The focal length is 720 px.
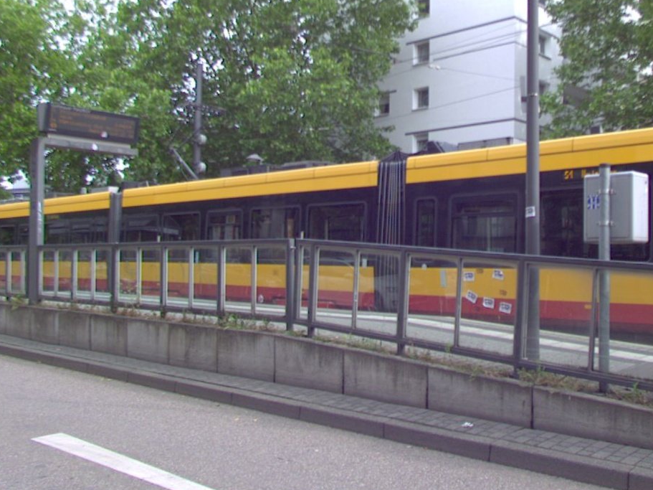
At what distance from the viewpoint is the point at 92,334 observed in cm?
1011

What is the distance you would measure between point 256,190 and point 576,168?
8.22 meters

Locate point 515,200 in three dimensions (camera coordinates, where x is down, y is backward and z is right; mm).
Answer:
(-746, -12033, 3248)

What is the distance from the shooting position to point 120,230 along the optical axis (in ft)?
72.3

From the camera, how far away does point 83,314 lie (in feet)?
33.9

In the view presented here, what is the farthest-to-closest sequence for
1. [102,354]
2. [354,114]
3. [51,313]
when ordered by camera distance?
[354,114] > [51,313] > [102,354]

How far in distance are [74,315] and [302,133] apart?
2829 cm

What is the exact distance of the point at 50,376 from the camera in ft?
30.3

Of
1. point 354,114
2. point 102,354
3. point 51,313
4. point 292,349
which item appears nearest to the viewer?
point 292,349

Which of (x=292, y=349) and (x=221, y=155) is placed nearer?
(x=292, y=349)

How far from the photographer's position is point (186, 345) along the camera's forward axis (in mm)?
8470

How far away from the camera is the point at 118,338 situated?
379 inches

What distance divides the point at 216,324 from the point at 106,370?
1.54 m

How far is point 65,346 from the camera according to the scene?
10.7m

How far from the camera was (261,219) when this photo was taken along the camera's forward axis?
20849mm

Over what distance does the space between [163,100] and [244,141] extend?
5909 millimetres

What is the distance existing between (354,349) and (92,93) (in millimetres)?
41517

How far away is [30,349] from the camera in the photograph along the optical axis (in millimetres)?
10811

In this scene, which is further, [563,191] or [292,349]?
[563,191]

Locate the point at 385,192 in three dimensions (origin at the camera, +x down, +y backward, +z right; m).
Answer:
(-1.02, -14.30, 1.20)

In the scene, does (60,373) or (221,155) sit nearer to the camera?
(60,373)

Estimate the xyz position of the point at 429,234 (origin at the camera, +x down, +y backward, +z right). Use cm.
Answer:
(-21, -1435, 211)

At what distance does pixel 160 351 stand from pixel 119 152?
17.0 feet
